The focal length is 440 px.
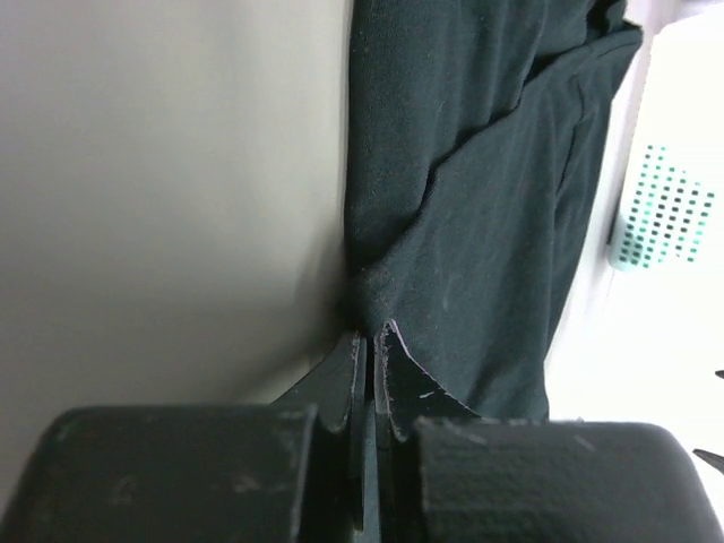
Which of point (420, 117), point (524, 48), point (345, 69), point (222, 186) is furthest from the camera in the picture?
point (524, 48)

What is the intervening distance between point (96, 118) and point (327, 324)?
0.08 meters

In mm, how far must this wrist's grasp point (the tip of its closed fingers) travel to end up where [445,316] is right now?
59

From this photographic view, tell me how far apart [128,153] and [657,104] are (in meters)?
0.58

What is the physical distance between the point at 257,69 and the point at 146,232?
0.131 ft

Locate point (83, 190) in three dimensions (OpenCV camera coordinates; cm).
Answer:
(-4.6, -1.3, 7.0)

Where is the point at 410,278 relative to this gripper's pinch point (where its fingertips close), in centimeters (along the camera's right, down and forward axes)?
(1.4, -1.7, 1.2)

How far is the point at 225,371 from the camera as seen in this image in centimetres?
10.4

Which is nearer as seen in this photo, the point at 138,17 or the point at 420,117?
the point at 138,17

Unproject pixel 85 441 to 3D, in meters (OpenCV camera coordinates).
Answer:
(-0.021, 0.013, 0.033)

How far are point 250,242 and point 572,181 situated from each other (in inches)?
11.60

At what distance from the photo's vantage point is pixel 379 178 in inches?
5.32

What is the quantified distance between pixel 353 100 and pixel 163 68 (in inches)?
2.28

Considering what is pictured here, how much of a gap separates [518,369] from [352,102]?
21.3cm

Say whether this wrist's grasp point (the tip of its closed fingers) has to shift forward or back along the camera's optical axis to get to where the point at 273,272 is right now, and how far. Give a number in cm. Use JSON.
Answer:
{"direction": "back", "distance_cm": 4.1}

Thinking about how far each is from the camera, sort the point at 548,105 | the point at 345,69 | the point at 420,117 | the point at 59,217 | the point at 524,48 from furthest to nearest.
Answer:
the point at 548,105, the point at 524,48, the point at 420,117, the point at 345,69, the point at 59,217

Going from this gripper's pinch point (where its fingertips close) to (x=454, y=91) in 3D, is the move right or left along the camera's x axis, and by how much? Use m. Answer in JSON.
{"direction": "right", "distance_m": 0.032}

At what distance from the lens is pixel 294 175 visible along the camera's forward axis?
10.6 cm

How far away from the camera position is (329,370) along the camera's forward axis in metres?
0.10

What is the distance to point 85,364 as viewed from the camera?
3.06 inches

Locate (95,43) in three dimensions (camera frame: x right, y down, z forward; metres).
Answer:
(-0.041, -0.035, 0.066)

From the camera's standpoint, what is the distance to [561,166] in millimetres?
294

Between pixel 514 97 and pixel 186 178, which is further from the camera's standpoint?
pixel 514 97

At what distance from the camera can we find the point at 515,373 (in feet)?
0.90

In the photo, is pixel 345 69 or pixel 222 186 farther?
pixel 345 69

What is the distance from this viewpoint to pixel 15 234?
6.5 centimetres

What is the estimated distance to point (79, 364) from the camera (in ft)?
0.25
